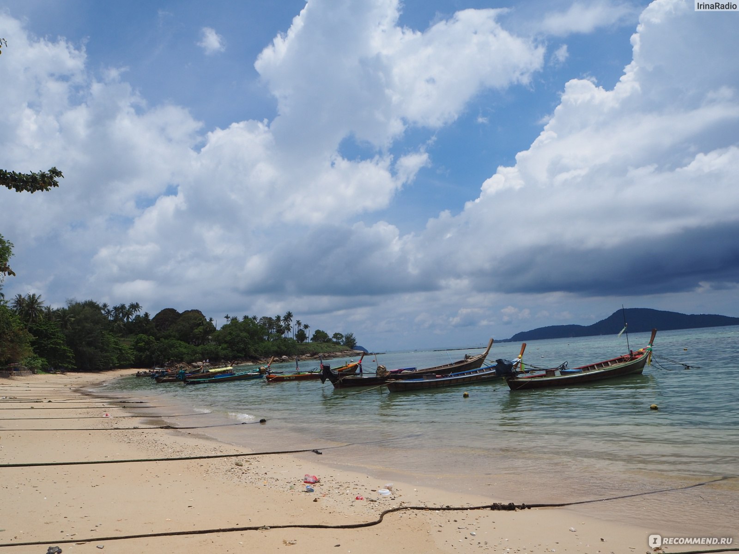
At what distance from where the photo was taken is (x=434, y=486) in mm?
8398

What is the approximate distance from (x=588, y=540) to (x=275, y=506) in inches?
170

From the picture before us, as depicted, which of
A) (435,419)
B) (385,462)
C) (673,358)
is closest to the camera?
(385,462)

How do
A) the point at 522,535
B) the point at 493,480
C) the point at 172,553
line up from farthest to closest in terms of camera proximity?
1. the point at 493,480
2. the point at 522,535
3. the point at 172,553

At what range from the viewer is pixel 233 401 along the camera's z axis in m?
30.3

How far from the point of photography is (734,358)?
39.0m

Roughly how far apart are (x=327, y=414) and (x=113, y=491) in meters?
15.2

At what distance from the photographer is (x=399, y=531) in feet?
19.1

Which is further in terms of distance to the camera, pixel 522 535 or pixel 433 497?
pixel 433 497

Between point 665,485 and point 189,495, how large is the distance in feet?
27.7

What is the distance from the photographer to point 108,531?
5.35 metres

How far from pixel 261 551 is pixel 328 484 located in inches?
134

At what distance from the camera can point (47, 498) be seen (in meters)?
6.56

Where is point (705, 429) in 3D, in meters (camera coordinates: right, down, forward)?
(9.93, 4.52, 13.29)

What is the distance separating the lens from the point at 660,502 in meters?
7.35

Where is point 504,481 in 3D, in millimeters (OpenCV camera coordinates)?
(2623, 3968, 8719)

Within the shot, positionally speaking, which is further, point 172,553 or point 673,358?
point 673,358

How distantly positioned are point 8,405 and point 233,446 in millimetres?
15767

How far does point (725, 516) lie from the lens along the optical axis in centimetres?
673

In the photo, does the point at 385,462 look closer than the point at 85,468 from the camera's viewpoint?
No

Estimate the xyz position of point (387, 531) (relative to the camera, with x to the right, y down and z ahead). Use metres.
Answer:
(0.23, 3.29, 5.81)

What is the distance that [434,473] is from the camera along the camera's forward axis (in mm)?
9477

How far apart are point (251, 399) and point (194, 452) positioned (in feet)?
69.9
